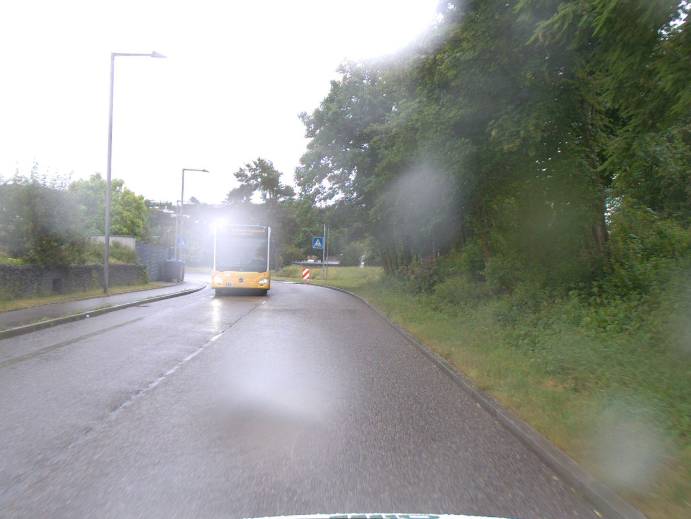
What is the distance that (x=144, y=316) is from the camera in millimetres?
18341

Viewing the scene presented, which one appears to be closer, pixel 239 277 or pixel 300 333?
pixel 300 333

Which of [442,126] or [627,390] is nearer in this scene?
[627,390]

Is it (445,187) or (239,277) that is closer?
(445,187)

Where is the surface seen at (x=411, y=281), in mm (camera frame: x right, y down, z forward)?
(2591, 805, 27196)

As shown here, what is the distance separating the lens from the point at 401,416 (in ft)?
22.8

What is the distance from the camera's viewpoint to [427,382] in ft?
29.0

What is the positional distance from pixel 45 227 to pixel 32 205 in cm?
114

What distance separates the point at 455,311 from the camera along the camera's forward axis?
17.2 m

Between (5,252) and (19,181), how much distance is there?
2.36 m

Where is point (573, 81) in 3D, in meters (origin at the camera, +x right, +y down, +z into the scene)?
(4.26, -3.17, 12.99)

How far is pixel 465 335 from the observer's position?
1222cm

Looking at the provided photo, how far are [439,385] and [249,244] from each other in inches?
909

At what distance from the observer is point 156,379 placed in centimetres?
883

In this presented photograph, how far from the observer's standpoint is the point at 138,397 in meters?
7.79

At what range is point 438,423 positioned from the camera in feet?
21.8

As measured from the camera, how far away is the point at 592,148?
44.7 ft

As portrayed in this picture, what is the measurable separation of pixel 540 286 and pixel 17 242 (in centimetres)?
1561

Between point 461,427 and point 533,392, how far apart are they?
133 cm

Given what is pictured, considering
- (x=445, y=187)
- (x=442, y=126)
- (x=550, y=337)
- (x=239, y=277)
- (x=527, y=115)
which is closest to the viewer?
(x=550, y=337)

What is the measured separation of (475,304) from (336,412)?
11549 millimetres

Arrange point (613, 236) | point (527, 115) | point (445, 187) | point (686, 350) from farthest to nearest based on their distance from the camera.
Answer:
point (445, 187) → point (613, 236) → point (527, 115) → point (686, 350)

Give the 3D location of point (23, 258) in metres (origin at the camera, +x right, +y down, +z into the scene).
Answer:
(-9.77, -0.03, 21.20)
